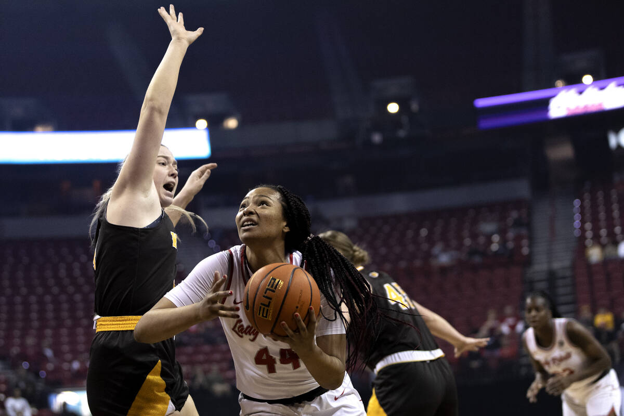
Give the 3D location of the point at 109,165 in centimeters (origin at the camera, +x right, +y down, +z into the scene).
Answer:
(-653, -137, 1859)

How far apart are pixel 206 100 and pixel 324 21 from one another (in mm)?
4822

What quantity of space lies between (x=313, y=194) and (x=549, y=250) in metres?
7.82

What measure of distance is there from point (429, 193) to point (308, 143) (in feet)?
14.6

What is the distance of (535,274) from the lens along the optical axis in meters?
15.3

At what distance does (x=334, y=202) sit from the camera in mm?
19844

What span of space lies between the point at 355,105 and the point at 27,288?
1195 centimetres

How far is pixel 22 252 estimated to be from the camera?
59.4 ft

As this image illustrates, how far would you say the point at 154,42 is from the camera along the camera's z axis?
19.5 metres

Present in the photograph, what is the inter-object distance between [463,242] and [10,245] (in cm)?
1427

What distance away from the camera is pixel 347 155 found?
64.4 feet

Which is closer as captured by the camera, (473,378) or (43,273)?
(473,378)

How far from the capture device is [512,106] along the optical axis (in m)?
18.3

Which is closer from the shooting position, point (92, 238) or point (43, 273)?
point (92, 238)

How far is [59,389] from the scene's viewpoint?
10906 mm

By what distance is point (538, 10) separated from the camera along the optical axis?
59.3ft

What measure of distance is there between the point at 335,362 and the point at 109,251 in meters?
1.12

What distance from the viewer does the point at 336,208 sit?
19734mm

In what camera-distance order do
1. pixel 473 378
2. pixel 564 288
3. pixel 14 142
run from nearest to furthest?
pixel 473 378 < pixel 564 288 < pixel 14 142

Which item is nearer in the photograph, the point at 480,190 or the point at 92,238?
the point at 92,238

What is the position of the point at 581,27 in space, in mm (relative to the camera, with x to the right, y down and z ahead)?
(8950, -6010, 19125)

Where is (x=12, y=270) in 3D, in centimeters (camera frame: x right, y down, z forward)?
(-901, 187, 1731)

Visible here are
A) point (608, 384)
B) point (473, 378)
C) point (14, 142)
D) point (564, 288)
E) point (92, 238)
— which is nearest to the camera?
point (92, 238)
